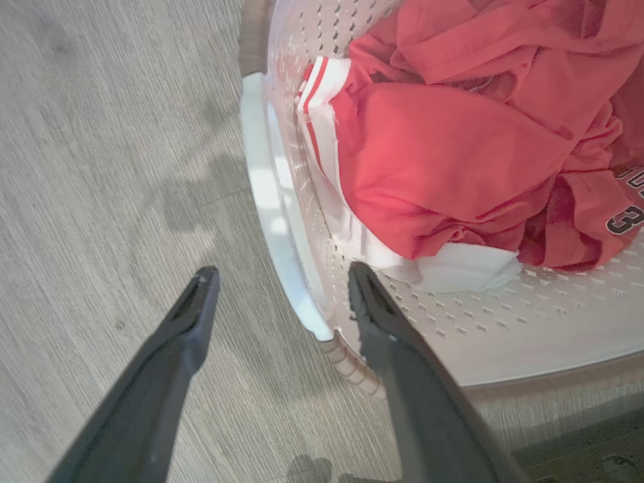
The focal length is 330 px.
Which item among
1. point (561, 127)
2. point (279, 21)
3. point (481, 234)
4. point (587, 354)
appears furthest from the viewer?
point (481, 234)

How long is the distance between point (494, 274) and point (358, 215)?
4.22 inches

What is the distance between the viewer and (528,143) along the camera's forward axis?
21.3 cm

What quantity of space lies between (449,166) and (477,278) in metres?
0.09

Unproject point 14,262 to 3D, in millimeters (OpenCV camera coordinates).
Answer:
(-310, 22, 298)

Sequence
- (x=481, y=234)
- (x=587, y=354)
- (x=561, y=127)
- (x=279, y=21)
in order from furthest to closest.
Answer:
1. (x=481, y=234)
2. (x=561, y=127)
3. (x=587, y=354)
4. (x=279, y=21)

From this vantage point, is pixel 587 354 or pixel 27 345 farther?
pixel 27 345

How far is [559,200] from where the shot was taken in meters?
0.24

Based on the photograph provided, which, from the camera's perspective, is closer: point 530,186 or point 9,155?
point 530,186

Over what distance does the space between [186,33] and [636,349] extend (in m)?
0.36

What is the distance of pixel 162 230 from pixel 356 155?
19.4 cm

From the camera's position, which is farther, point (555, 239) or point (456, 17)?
point (555, 239)

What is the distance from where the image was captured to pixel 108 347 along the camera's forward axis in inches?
12.73

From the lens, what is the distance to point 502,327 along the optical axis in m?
0.22

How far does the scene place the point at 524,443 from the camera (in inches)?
14.61

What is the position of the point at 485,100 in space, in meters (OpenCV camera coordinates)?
(0.102, -0.089, 0.210)

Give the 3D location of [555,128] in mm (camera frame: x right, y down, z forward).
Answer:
(148, -72, 214)

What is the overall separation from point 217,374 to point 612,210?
0.36 metres

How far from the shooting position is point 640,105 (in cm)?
23.7

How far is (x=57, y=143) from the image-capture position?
271mm

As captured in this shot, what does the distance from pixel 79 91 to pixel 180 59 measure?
96mm

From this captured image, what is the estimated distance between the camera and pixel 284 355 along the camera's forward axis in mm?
334

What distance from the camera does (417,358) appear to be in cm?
6.8
